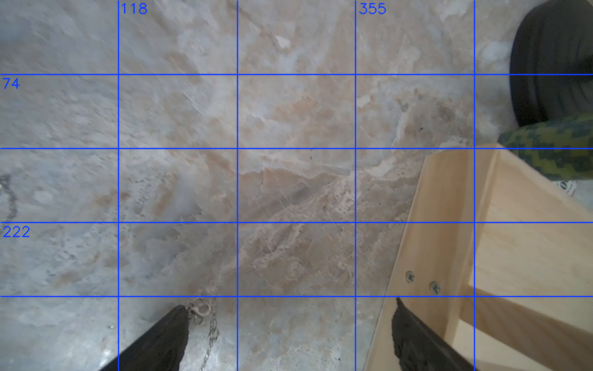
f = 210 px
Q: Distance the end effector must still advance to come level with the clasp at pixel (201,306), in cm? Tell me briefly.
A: Roughly 0.7 cm.
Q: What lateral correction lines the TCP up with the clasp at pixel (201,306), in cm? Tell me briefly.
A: Approximately 4.3 cm to the left.
